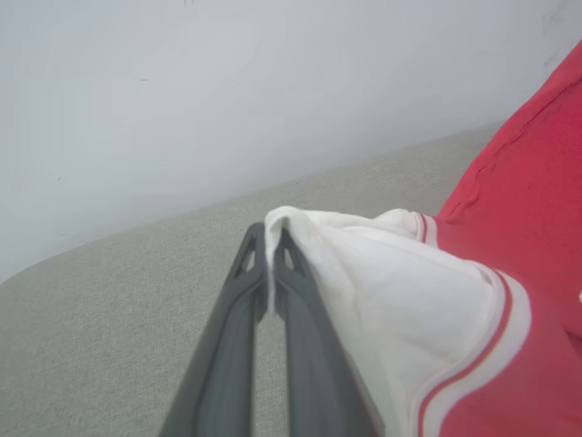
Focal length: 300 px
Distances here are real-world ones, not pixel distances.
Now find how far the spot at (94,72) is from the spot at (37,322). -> 14.7 in
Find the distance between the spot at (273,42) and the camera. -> 19.0 in
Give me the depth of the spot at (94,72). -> 17.6 in
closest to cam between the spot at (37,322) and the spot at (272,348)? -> the spot at (272,348)
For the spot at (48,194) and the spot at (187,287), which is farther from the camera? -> the spot at (48,194)
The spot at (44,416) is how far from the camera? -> 8.9 in
